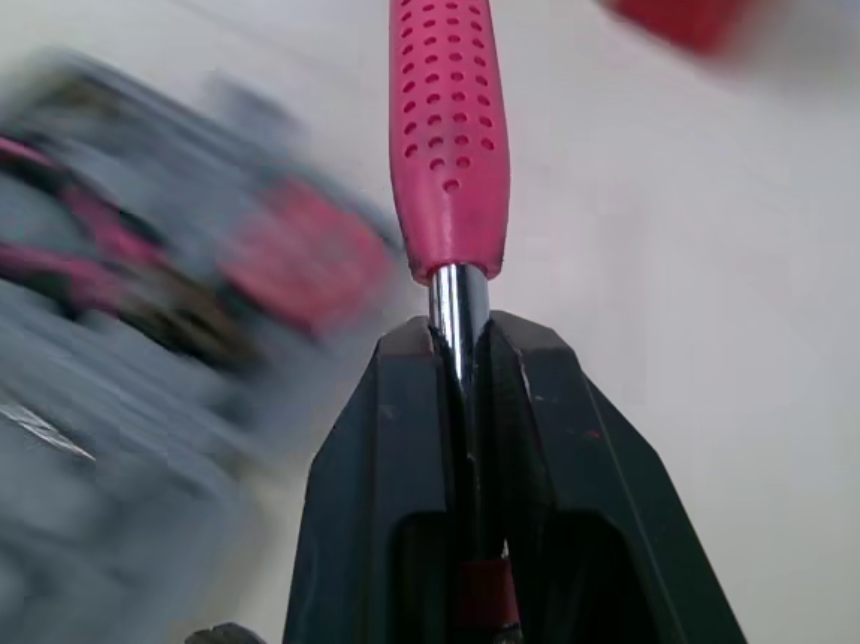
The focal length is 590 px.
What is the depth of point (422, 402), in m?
0.067
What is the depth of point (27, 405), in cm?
18.2
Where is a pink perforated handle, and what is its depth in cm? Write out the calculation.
Position in the image: (447, 121)
Edge pixels: (391, 104), (502, 102)
Size in pixels = √((502 - 391)² + (104 - 102)²) = 111 px
Actual size ≈ 2.2 cm
Depth = focal length × actual size / size in pixels = 590 × 2.2 / 111 = 11.7 cm
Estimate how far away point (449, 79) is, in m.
0.112
